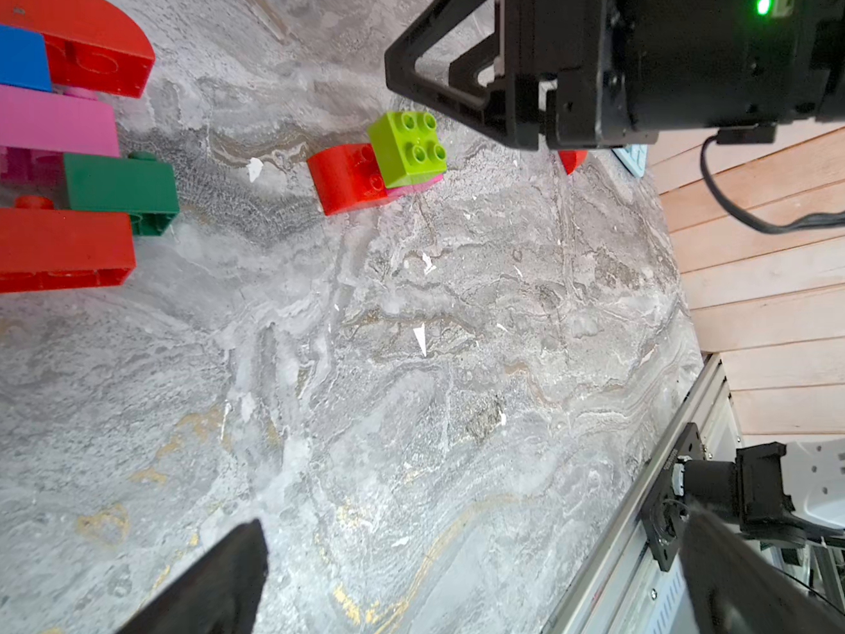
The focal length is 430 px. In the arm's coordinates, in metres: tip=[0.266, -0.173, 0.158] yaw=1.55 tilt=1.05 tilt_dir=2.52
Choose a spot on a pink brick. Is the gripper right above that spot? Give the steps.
Pink brick: pixel (43, 126)
Going straight down, the gripper lands at: (246, 493)
Error right in the picture ≈ -0.093 m
Error up in the picture ≈ 0.113 m
Picture right, in the arm's axes = (cos(yaw), sin(yaw)) = (cos(1.55), sin(1.55)) = (0.021, 1.000)
Picture up, in the arm's axes = (-sin(yaw), cos(yaw)) = (-1.000, 0.021)
Move = error right * picture right + error up * picture up = -0.093 * (0.021, 1.000) + 0.113 * (-1.000, 0.021) = (-0.115, -0.091) m
Goal = tip + move = (0.266, -0.173) + (-0.115, -0.091) = (0.151, -0.264) m
Distance to move = sqrt((-0.115)^2 + (-0.091)^2) = 0.147 m
Lined up (within 0.02 m)? 0.147 >= 0.02, so no
